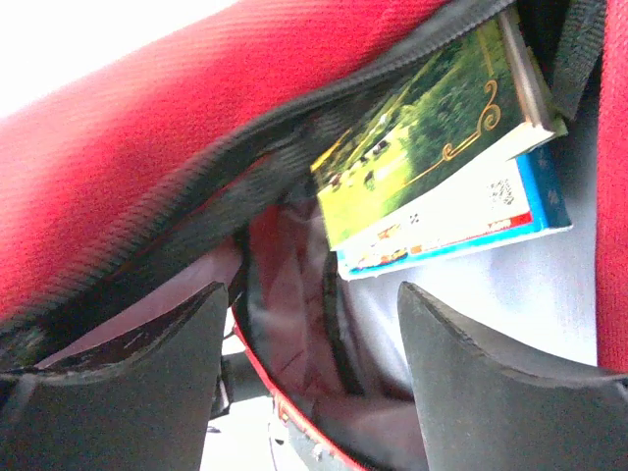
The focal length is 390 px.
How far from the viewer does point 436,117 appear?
0.173 meters

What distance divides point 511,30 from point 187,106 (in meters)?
0.121

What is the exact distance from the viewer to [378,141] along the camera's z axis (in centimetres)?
20.8

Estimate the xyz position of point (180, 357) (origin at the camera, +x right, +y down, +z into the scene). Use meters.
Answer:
(-0.035, 0.030, 0.096)

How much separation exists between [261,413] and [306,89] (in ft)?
1.775

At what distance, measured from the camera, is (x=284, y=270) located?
31.0 cm

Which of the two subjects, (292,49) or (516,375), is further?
(292,49)

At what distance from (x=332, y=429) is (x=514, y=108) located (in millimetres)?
204

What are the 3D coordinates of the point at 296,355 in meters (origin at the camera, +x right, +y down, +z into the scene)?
(-0.016, 0.087, 0.287)

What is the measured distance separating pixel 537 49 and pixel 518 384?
5.68 inches

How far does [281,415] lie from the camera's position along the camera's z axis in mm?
504

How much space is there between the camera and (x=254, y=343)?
0.268m

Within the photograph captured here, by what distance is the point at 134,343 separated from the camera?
0.285 feet

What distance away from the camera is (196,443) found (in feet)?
0.349

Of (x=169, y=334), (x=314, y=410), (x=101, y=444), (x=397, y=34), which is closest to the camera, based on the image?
(x=101, y=444)

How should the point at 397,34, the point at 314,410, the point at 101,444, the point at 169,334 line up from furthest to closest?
1. the point at 314,410
2. the point at 397,34
3. the point at 169,334
4. the point at 101,444

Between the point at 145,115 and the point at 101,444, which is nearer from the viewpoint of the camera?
the point at 101,444

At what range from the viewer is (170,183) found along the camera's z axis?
122 millimetres

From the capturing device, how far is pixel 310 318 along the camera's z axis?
1.008 feet

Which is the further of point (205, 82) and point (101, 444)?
point (205, 82)

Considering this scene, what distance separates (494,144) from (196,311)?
0.411ft

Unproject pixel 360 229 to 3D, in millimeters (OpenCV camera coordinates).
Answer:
(25, -6, 225)

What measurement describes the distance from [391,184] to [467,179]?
0.042 m
